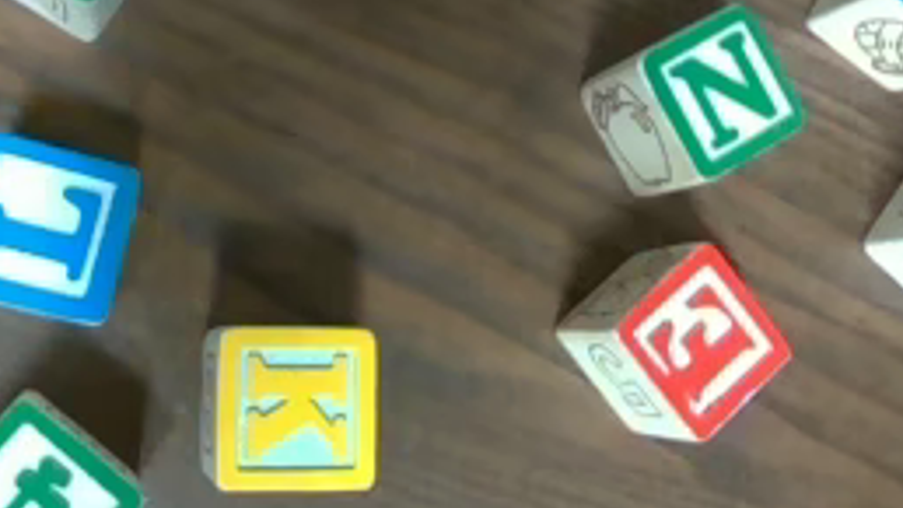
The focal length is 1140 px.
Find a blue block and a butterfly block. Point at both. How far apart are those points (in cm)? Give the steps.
Blue block: pixel (43, 222), depth ~ 20.8 cm
Butterfly block: pixel (36, 502), depth ~ 20.2 cm
Gap in the image plane ~ 5.0 cm
Depth gap = 20.8 - 20.2 = 0.6 cm
Distance = sqrt(gap in the image plane**2 + depth gap**2) = sqrt(5.0**2 + 0.6**2) = 5.0 cm
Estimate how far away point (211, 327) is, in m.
0.242
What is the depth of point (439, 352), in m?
0.250
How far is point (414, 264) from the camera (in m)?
0.252
